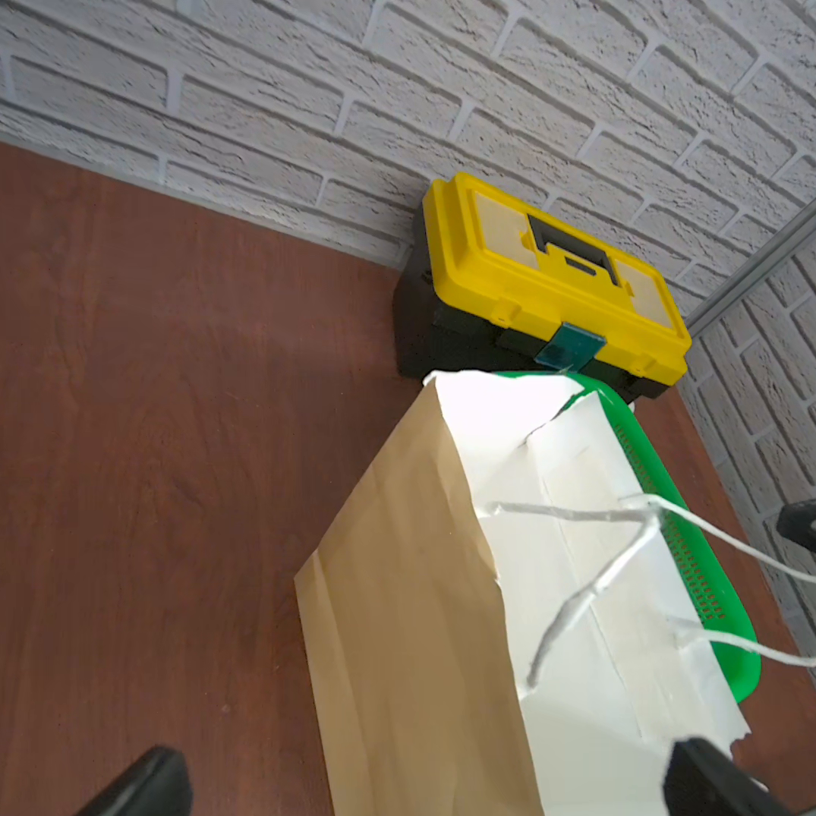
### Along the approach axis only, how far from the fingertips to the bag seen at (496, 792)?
7.0 cm

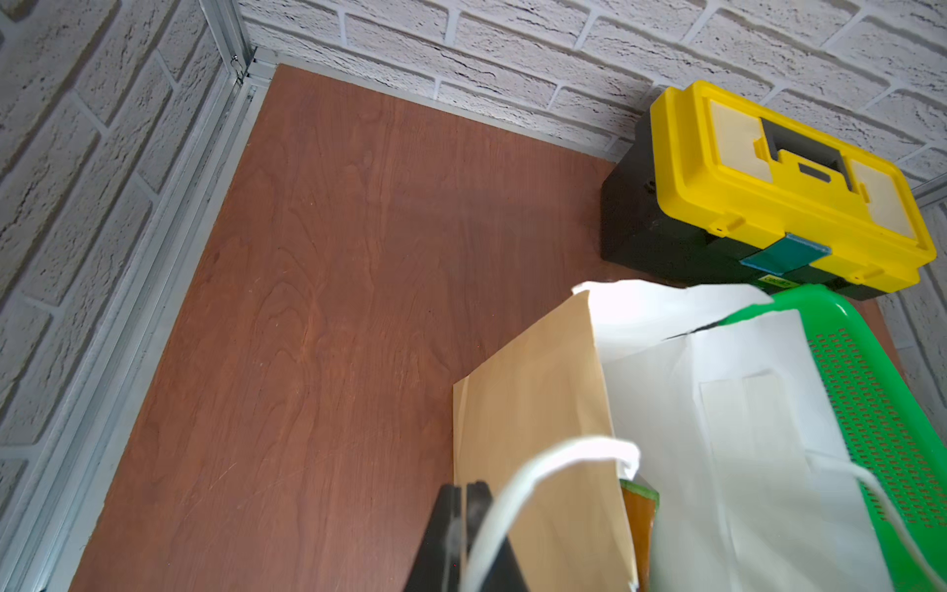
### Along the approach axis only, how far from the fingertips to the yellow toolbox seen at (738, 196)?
29.8 cm

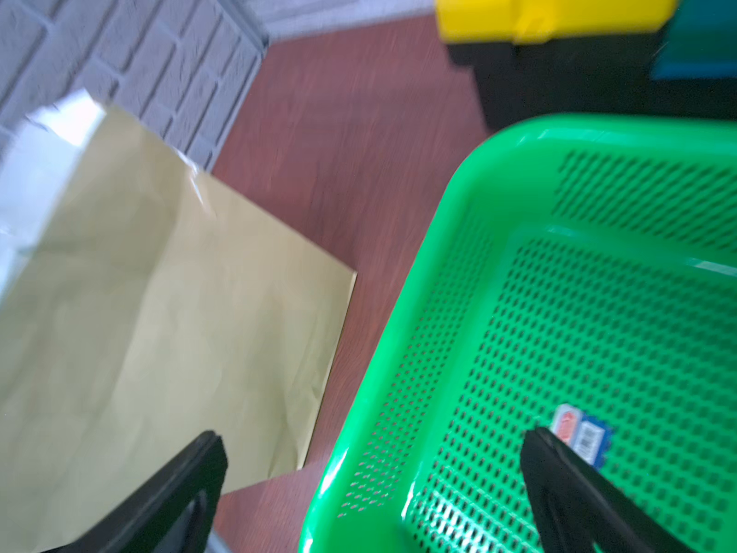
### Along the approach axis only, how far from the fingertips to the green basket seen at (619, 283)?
15.7 cm

